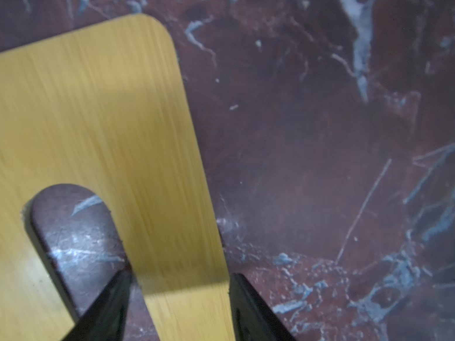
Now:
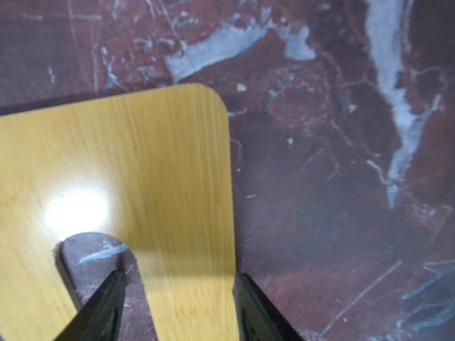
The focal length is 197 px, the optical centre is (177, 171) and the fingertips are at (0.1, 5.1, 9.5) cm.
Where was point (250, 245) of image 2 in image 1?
[243, 162]
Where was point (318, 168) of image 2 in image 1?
[290, 68]
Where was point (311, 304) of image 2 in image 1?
[318, 226]
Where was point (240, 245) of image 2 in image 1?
[234, 165]
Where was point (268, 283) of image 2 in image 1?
[270, 207]
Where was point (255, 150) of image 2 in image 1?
[228, 57]
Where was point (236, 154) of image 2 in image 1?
[212, 64]
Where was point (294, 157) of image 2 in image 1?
[266, 60]
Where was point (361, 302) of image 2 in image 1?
[366, 214]
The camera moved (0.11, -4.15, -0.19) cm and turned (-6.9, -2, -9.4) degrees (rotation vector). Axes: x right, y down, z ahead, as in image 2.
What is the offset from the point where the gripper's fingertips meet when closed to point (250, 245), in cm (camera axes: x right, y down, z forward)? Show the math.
In image 1: (243, 162)
Lens distortion: small
Corrected for the turn = (243, 162) rotated by (6.9, 2, 9.4) degrees = (254, 150)
Disparity in y = 150 - 245 = -95 px
Pixels from centre = 150 - 171 = -21 px
Depth = (focal length * move down - pixels from centre * move ahead) / disparity = (197 * (-4.15) - (-21) * (-0.19)) / (-95) = (-817.55 - 3.99) / (-95) = -821.54 / (-95) = 8.6 cm
Right of the camera ≈ 3.2 cm
Down from the camera ≈ 3.0 cm
Offset = (right, down, depth) - fingertips = (3.2, 3.0, 8.6) - (0.1, 5.1, 9.5) = (3.1, -2.1, -0.9) cm
Between the fingers? no
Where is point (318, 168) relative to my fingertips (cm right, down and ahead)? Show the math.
In image 1: (290, 68)
Lens distortion: small
Corrected for the turn = (290, 68) rotated by (6.9, 2, 9.4) degrees = (327, 56)
Disparity in y = 56 - 168 = -112 px
Pixels from centre = 56 - 171 = -115 px
Depth = (focal length * move down - pixels from centre * move ahead) / disparity = (197 * (-4.15) - (-115) * (-0.19)) / (-112) = (-817.55 - 21.85) / (-112) = -839.4 / (-112) = 7.5 cm
Right of the camera = (x - centre x) * depth / focal length = (318 - 177) * 7.5 / 197 = 5.4 cm
Down from the camera = (y - centre y) * depth / focal length = (168 - 171) * 7.5 / 197 = -0.1 cm
Offset = (right, down, depth) - fingertips = (5.4, -0.1, 7.5) - (0.1, 5.1, 9.5) = (5.3, -5.2, -2.0) cm
Between the fingers? no
